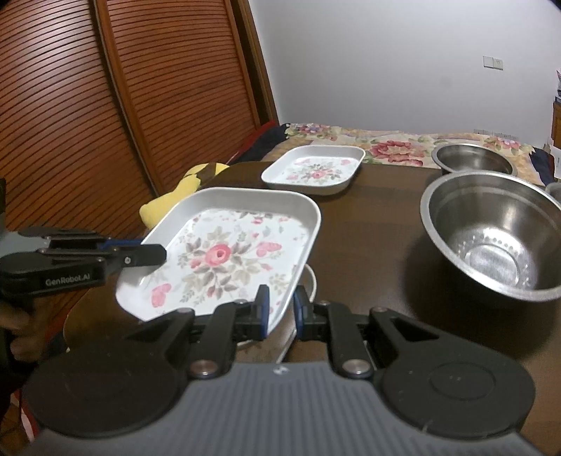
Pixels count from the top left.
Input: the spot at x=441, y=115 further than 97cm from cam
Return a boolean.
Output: True
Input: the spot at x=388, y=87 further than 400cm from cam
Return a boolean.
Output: False
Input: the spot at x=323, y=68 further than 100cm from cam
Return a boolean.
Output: True
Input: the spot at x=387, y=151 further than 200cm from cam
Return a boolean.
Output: False
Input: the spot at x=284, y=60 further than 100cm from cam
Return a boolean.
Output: True
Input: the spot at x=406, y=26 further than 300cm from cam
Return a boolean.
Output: False
